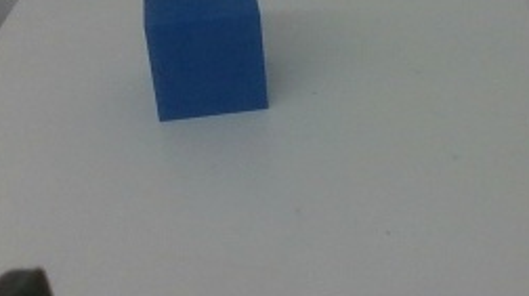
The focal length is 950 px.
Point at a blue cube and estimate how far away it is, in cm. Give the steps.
Location: (204, 19)
Endpoints: (147, 49), (262, 38)
Size in pixels = sqrt((262 - 147)^2 + (49 - 38)^2) = 116 px
True size ≈ 5.2 cm
Distance = focal length * true size / size in pixels = 950 * 5.2 / 116 = 42.6 cm
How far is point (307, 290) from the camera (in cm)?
35.0
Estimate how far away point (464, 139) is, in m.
0.428
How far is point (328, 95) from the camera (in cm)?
46.7
